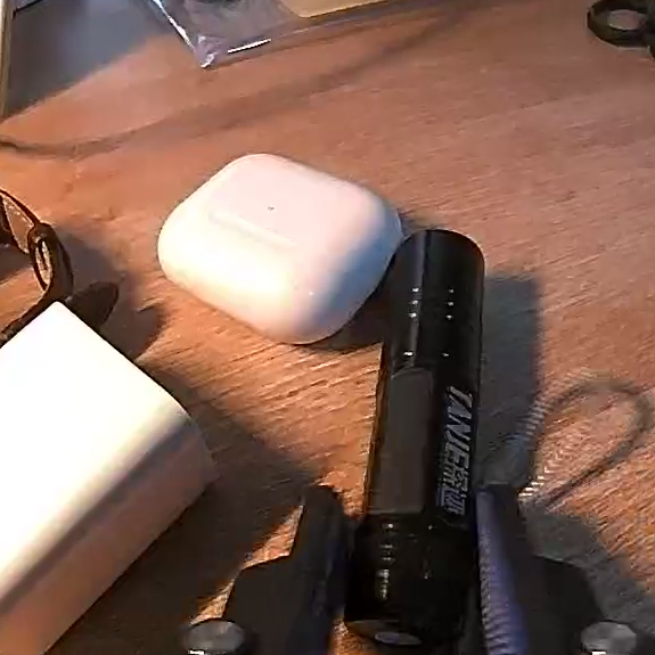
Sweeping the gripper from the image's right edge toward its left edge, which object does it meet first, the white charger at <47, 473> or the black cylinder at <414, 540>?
the black cylinder
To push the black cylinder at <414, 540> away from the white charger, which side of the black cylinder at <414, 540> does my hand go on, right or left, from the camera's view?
left
